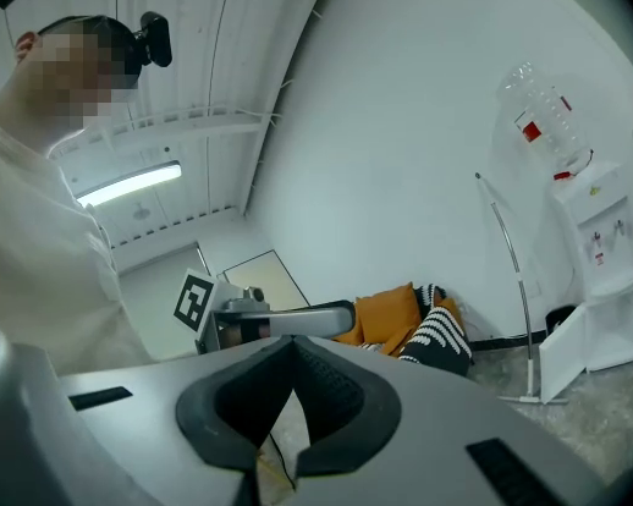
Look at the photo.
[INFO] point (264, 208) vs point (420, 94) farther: Point (264, 208)
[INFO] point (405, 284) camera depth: 1.38 m
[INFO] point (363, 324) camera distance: 1.41 m
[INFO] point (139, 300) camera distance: 2.21 m
